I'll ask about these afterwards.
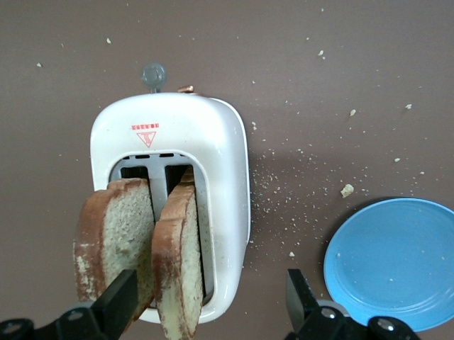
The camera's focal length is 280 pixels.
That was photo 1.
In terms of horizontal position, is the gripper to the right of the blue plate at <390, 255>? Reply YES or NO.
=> NO.
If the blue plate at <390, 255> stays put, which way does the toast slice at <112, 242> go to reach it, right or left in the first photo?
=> Right.
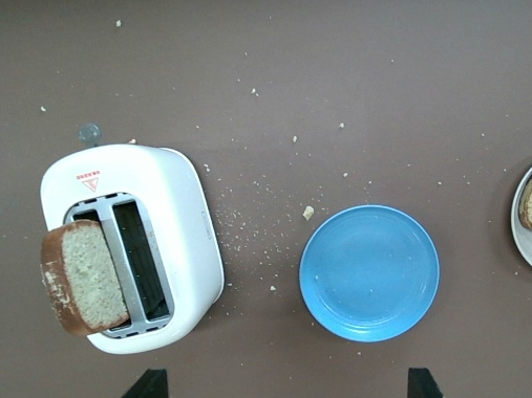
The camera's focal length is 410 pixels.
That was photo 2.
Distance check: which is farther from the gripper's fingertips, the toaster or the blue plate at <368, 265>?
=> The blue plate.
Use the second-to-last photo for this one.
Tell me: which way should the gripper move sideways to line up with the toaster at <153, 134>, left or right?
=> Left.
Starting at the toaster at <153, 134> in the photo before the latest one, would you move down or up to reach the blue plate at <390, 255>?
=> Down.
